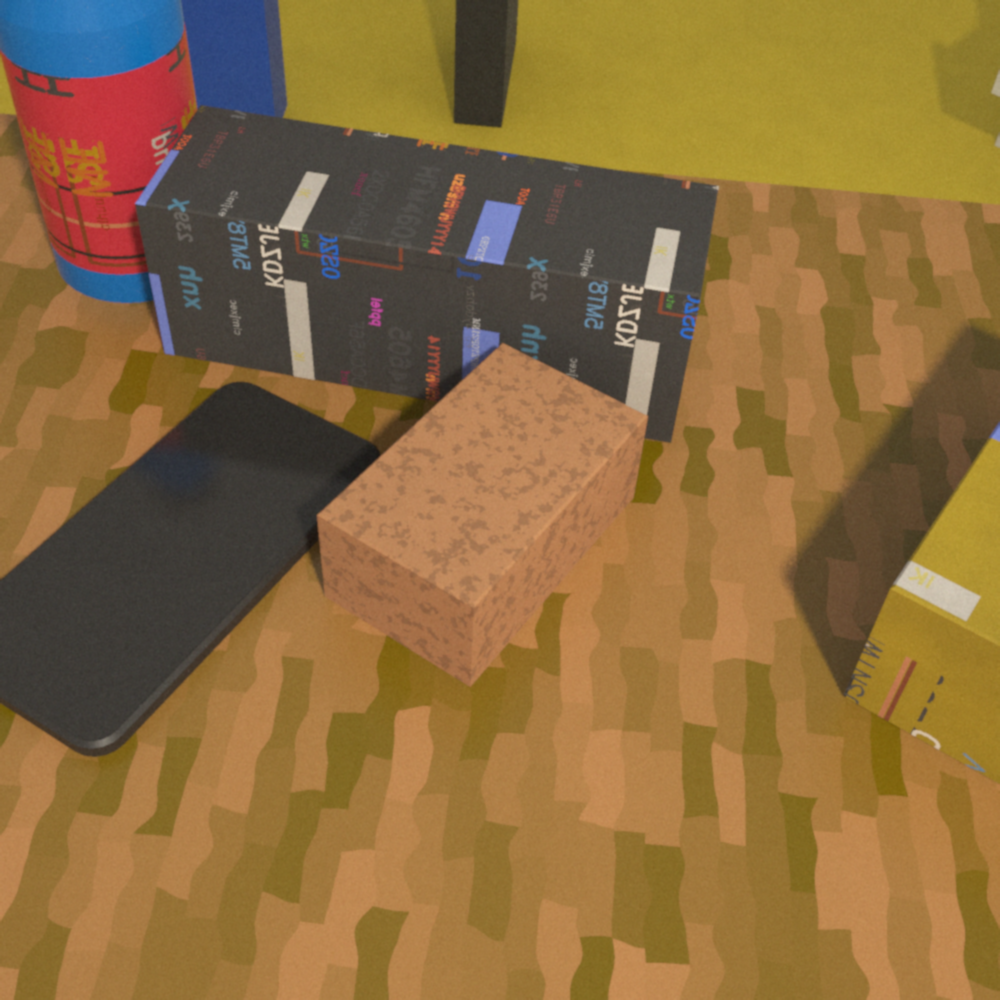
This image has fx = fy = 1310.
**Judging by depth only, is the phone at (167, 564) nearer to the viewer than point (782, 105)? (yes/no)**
Yes.

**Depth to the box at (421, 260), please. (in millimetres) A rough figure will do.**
458 millimetres.

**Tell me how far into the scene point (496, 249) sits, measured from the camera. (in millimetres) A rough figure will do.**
457 millimetres.

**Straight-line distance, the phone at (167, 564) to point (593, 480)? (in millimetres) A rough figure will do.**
146 millimetres.

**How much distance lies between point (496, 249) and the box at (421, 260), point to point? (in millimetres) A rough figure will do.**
27 millimetres.

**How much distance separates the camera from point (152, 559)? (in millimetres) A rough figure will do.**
442 millimetres.

